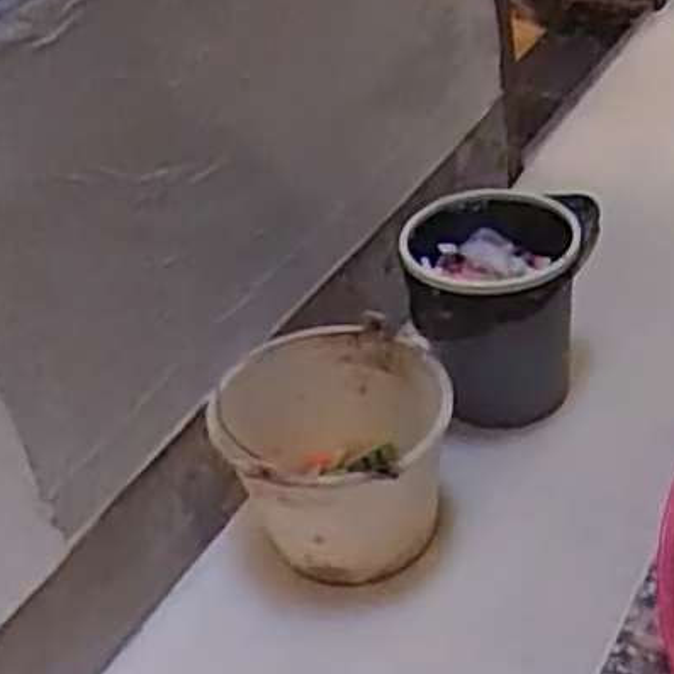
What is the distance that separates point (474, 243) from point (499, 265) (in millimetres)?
49

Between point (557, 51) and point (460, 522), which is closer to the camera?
point (460, 522)

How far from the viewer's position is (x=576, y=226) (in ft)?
4.953

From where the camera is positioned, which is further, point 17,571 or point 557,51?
point 557,51

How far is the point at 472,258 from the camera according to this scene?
1602 millimetres

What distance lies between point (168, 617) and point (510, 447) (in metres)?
0.547

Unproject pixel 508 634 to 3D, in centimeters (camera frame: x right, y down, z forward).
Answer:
(22.1, 38.3, 140.0)

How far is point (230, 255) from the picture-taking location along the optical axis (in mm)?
1585

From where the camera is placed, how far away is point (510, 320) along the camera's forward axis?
5.047 ft

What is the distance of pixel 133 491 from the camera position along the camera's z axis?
1456 millimetres

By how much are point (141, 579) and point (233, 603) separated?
0.417 ft

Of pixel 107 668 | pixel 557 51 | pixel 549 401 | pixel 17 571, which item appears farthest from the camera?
pixel 557 51

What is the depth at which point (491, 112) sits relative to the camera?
1.914 meters

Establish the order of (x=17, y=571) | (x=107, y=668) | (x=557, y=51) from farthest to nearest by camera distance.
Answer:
(x=557, y=51)
(x=107, y=668)
(x=17, y=571)

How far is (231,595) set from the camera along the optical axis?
1.528m

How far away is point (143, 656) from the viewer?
1.492 metres

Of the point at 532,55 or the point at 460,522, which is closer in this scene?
the point at 460,522

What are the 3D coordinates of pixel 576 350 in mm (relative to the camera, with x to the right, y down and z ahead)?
(384, 21, 1743)

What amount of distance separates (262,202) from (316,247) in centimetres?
10.9

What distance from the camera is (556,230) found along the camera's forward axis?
1565 millimetres

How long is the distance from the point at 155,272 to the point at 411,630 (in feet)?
1.895

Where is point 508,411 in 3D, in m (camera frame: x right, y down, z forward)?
(0.259, 0.113, 1.649)

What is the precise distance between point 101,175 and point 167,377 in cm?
30.7
